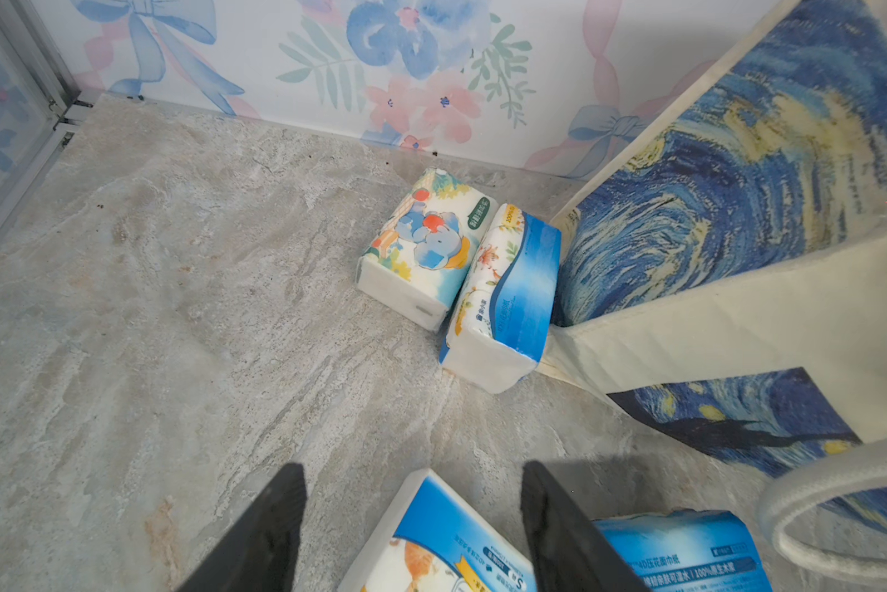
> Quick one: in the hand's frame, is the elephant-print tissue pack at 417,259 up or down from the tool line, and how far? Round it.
Move 0.06 m down.
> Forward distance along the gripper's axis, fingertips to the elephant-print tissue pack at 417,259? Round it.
0.24 m ahead.
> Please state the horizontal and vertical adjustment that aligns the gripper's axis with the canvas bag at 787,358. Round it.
It's 0.20 m right and 0.04 m down in the gripper's frame.
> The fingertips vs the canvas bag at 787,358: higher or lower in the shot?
The fingertips are lower in the shot.
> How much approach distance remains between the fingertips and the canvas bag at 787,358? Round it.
Roughly 0.09 m.
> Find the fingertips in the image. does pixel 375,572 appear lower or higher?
Pixel 375,572 is lower in the image.
